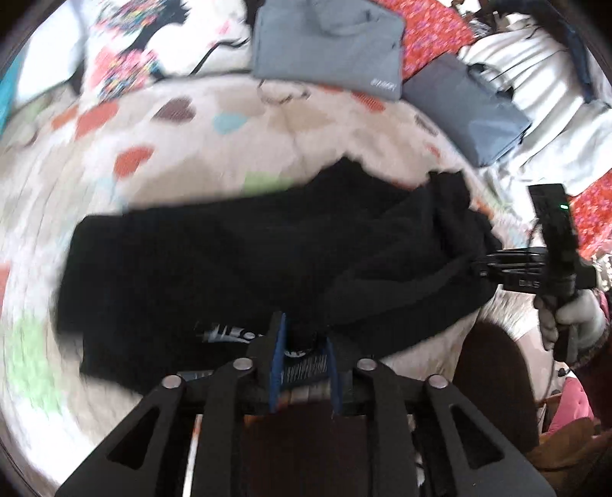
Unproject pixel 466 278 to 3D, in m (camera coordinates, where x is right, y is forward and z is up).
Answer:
(0.194, 0.234, -0.027)

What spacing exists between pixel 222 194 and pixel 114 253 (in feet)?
0.40

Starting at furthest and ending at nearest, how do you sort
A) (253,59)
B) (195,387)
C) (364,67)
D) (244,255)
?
1. (364,67)
2. (253,59)
3. (244,255)
4. (195,387)

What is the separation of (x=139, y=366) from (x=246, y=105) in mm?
373

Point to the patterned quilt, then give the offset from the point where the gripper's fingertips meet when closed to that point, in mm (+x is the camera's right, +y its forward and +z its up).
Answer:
(160, 152), offset (-179, 101, 164)

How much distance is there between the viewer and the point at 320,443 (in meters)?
0.15

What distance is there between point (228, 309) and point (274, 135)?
24.3 cm

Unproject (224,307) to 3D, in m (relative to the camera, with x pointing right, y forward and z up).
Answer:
(-0.054, 0.148, -0.034)

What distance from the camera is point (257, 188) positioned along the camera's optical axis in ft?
0.77

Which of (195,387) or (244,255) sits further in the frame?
(244,255)

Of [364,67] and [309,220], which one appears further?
[364,67]

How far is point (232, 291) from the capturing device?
0.15m

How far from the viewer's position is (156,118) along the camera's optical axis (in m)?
0.26

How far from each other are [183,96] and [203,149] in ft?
0.54

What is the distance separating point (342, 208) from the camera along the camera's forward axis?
0.741 ft

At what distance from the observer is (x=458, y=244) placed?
8.90 inches

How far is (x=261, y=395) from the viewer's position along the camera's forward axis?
0.206ft

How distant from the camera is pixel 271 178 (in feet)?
0.81
